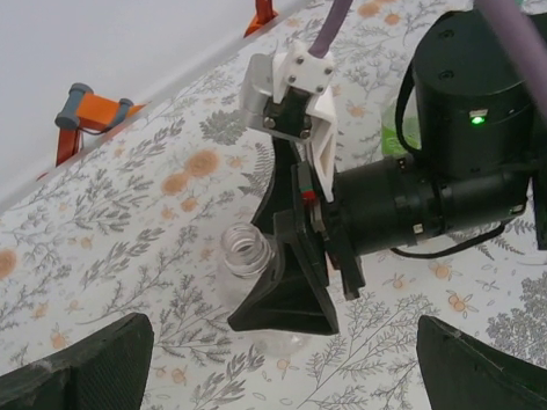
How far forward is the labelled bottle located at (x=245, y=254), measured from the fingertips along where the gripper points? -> About 121 mm
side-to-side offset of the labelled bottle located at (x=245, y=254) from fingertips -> Left by 25 mm
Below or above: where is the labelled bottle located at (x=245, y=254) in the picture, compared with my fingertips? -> Above
